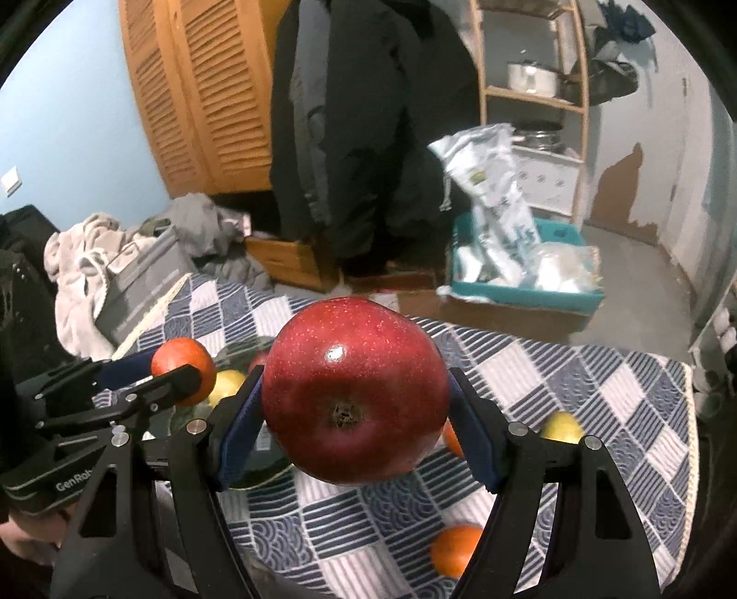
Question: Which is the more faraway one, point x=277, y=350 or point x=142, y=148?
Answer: point x=142, y=148

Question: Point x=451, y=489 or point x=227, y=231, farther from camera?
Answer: point x=227, y=231

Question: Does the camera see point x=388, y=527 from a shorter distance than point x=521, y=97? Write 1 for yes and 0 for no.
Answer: 1

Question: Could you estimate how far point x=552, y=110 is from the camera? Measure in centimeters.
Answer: 63 centimetres

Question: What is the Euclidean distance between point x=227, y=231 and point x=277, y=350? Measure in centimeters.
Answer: 95 centimetres

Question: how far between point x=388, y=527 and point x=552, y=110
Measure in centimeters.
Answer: 115 centimetres

